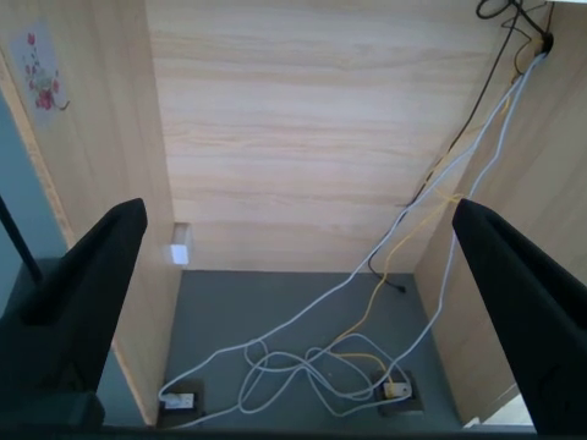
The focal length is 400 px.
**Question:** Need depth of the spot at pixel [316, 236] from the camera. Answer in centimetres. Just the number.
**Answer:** 114.2

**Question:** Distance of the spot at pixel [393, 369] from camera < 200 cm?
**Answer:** yes

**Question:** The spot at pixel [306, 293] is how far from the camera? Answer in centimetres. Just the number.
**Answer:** 117.1

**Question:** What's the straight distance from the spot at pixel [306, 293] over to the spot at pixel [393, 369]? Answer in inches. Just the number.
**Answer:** 11.7

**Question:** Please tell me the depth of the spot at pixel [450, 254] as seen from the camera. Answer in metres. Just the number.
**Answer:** 1.076

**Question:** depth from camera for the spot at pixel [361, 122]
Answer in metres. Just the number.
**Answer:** 0.905

